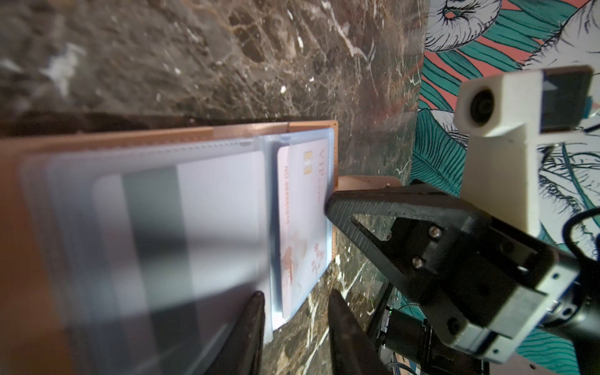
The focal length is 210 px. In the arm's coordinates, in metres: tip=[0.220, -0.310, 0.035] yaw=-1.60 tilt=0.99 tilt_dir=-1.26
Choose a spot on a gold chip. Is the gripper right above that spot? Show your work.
Gold chip: at (307, 162)
Spot straight below the gripper: (269, 291)
Error right in the image: about 0.031 m
Error up in the image: about 0.056 m
Image right, in the arm's axes = (cos(yaw), sin(yaw)) = (cos(-1.60), sin(-1.60)) = (-0.029, -1.000)
Image up, in the arm's axes = (-sin(yaw), cos(yaw)) = (1.000, -0.029)
Move = error right * image right + error up * image up = 0.031 * (-0.029, -1.000) + 0.056 * (1.000, -0.029) = (0.055, -0.033) m
New position = tip + move = (0.220, -0.310) + (0.055, -0.033) = (0.275, -0.343) m
Distance to move = sqrt(0.055^2 + (-0.033)^2) = 0.064 m
Lined up (within 0.02 m)? 0.064 >= 0.02, so no
